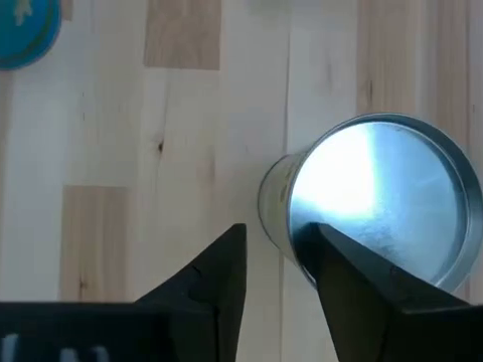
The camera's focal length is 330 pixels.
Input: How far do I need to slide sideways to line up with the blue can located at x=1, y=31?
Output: Something like 13.8 centimetres to the left.
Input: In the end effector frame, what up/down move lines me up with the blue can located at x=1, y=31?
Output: Moving 7.0 centimetres up aligns it.
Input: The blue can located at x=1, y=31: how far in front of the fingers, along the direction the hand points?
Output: 8.5 centimetres in the pointing direction.
